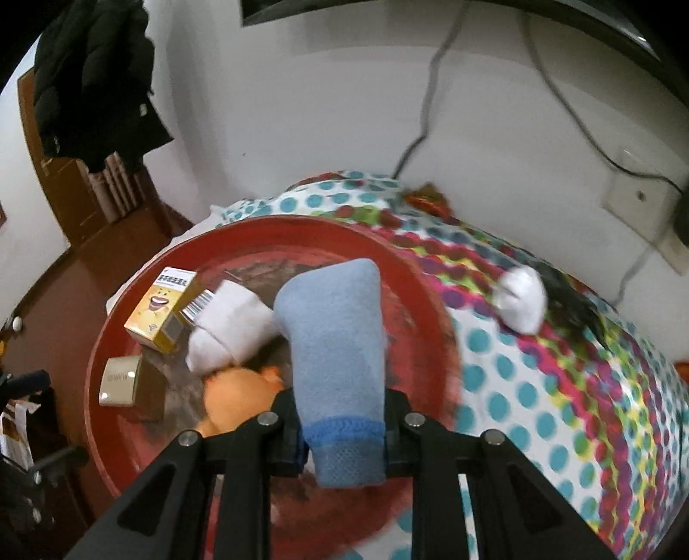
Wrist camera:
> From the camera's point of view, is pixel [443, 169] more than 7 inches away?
Yes.
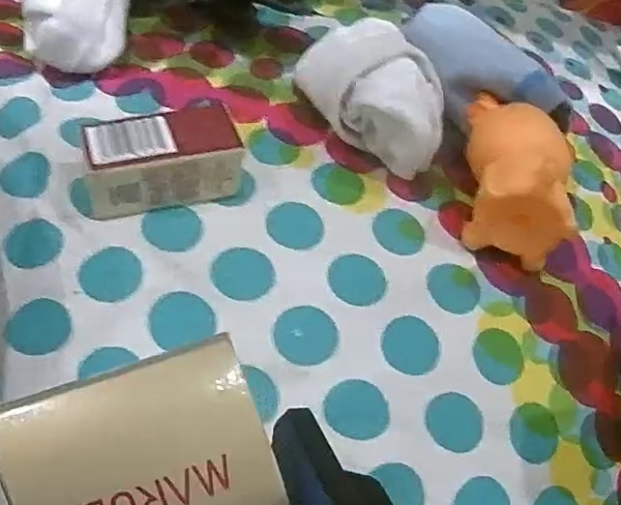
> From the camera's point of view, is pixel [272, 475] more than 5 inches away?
No.
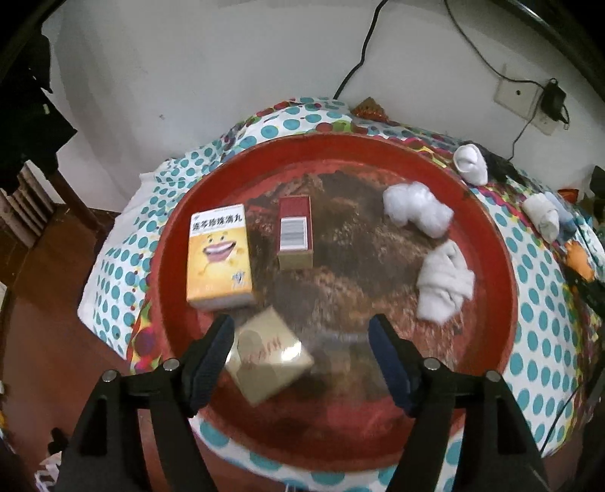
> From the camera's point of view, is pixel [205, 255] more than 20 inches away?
No.
